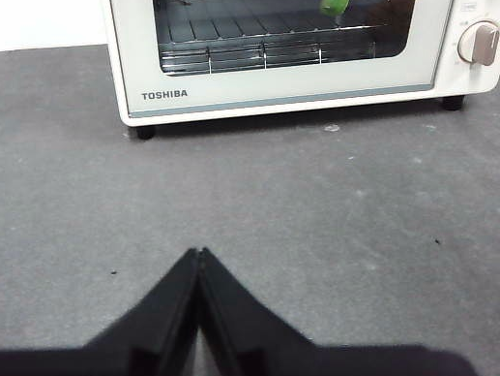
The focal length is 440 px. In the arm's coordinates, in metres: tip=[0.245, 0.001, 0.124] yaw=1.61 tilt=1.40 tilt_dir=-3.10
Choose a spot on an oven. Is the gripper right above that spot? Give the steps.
Oven: pixel (287, 97)
Spot straight below the gripper: below the picture
Error right in the picture ≈ 0.083 m
Error up in the picture ≈ 0.305 m
Picture right, in the arm's axes = (cos(yaw), sin(yaw)) = (cos(1.61), sin(1.61)) = (-0.039, 0.999)
Picture up, in the arm's axes = (-sin(yaw), cos(yaw)) = (-0.999, -0.039)
Move = error right · picture right + error up · picture up = 0.083 · (-0.039, 0.999) + 0.305 · (-0.999, -0.039) = (-0.308, 0.071) m
New position = tip + move = (0.245, 0.001) + (-0.308, 0.071) = (-0.063, 0.072) m
Distance to move = √((-0.308)² + 0.071²) = 0.316 m
Lined up (within 0.02 m)? 0.316 ≥ 0.02, so no
